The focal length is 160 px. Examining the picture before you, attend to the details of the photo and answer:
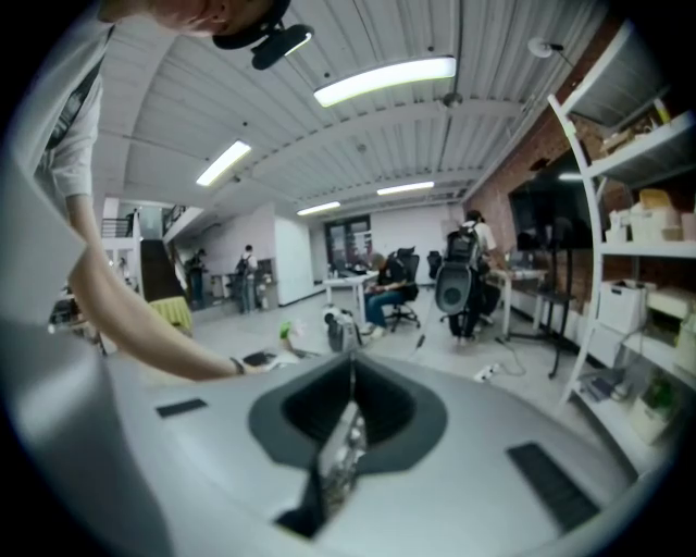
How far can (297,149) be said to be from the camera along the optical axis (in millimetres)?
1998

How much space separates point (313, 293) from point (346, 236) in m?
2.127

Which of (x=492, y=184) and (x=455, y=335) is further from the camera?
(x=492, y=184)

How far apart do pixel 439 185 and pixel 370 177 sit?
1848 mm

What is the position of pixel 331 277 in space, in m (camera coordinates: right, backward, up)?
(-0.328, -2.449, -0.054)

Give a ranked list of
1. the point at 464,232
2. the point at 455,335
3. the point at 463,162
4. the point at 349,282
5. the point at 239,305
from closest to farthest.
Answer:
1. the point at 464,232
2. the point at 455,335
3. the point at 349,282
4. the point at 463,162
5. the point at 239,305

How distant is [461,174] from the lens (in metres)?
2.932

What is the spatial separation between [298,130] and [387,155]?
1.606 metres

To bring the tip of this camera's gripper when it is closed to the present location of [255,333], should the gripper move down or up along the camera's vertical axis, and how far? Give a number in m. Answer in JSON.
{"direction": "down", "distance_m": 0.945}

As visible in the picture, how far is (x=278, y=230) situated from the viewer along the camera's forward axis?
401.8 cm

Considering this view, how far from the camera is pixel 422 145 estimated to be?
2233mm

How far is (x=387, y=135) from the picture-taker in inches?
80.11

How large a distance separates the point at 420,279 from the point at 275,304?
419.0cm

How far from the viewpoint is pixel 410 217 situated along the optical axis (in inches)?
181.63

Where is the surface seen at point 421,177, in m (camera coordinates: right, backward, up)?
(1.558, -3.256, 2.198)

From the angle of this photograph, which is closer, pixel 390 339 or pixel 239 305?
pixel 390 339

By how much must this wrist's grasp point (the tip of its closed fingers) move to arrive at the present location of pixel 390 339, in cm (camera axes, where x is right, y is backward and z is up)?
(48.6, -184.6, -77.5)

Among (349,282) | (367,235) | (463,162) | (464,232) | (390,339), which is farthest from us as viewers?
(367,235)

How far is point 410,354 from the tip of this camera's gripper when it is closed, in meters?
1.794

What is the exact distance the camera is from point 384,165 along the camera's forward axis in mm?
2924

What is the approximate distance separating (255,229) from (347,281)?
3.426 meters

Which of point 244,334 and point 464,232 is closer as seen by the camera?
point 464,232

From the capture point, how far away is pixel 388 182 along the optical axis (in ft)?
11.490

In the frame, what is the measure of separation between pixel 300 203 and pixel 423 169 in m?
3.315

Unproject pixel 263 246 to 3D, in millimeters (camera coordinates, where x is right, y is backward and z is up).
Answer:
(-2366, -3998, 742)

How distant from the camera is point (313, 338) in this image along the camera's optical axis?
2.218 meters

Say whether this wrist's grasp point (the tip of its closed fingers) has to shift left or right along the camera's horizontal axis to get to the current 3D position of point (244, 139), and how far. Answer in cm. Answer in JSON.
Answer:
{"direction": "left", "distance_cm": 152.6}
